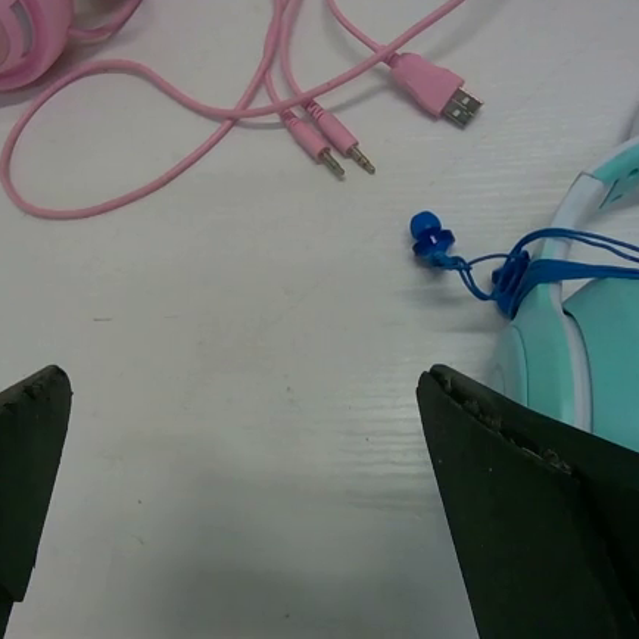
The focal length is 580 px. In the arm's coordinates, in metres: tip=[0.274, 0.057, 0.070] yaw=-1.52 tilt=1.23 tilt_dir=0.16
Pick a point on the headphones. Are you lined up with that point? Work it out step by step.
Headphones: pixel (613, 359)
Going straight down, the gripper lands at: (315, 424)
Gap right in the image: about 0.090 m
Gap up in the image: about 0.002 m
Image right, in the arm's axes = (cos(yaw), sin(yaw)) = (cos(-1.52), sin(-1.52)) = (0.051, -0.999)
Image up, in the arm's axes = (-sin(yaw), cos(yaw)) = (0.999, 0.051)
Move = gap right * image right + gap up * image up = 0.090 * (0.051, -0.999) + 0.002 * (0.999, 0.051) = (0.007, -0.090) m
New position = tip + move = (0.274, 0.057) + (0.007, -0.090) = (0.281, -0.033) m
Length of the move = sqrt(0.007^2 + (-0.090)^2) = 0.090 m
Lined up (within 0.02 m)? 0.090 >= 0.02, so no
